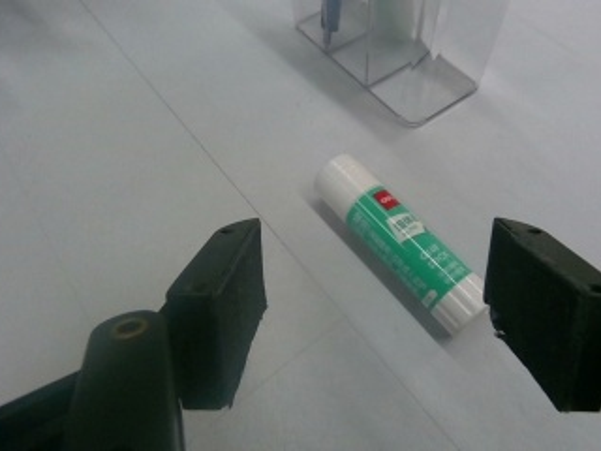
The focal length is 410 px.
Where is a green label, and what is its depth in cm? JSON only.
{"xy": [427, 267], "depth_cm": 16.9}
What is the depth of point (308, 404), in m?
0.166
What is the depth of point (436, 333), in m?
0.180
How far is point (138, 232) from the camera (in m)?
0.207
